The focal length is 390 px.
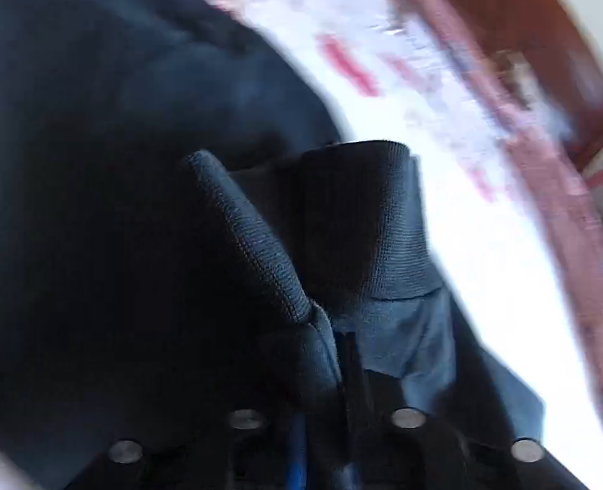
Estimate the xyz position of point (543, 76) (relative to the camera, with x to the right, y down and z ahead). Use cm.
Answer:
(124.8, -89.5, 160.2)

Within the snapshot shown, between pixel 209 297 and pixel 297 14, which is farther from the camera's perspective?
pixel 297 14

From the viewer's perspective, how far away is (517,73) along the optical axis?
1309 mm

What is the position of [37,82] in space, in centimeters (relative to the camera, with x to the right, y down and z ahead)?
(-11.8, -7.2, 13.1)

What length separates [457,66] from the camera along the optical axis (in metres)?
1.067

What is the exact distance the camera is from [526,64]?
158.8cm

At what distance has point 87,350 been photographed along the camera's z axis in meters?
0.110

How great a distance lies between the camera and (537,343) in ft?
1.431

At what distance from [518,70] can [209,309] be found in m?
1.689

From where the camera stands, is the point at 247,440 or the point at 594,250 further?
the point at 594,250

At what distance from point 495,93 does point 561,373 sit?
3.174 feet

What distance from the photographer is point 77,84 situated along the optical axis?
5.73 inches

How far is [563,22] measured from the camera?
138.9cm

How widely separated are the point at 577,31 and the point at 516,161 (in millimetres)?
1256

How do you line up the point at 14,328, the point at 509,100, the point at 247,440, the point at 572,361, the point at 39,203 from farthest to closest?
the point at 509,100
the point at 572,361
the point at 39,203
the point at 14,328
the point at 247,440

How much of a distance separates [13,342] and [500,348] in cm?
38.1

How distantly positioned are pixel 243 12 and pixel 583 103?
2162 mm

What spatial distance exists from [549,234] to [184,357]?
98.4 centimetres

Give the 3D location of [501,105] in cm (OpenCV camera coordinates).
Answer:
(63.7, -45.5, 107.2)

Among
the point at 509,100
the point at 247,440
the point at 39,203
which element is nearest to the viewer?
the point at 247,440

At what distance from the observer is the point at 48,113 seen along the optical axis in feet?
0.431

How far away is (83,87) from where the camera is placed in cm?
14.7

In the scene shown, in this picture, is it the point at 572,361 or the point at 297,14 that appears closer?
the point at 297,14
